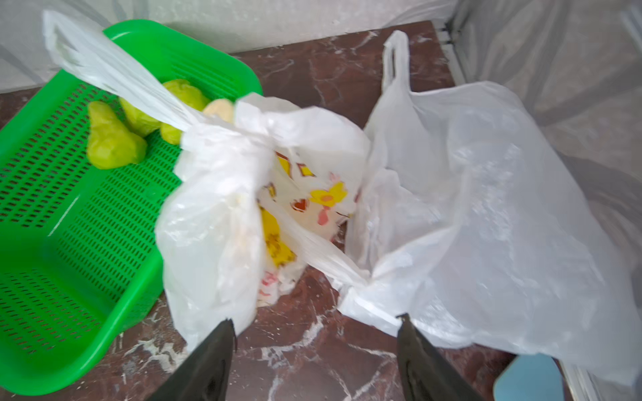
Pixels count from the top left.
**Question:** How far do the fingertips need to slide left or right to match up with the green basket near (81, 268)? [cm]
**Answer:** 33.1cm left

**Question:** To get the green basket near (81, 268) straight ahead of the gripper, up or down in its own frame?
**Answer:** down

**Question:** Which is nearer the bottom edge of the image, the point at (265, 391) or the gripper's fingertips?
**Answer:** the point at (265, 391)

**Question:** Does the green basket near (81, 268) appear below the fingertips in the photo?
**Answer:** no

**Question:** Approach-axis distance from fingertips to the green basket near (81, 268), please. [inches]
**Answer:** 7.1in

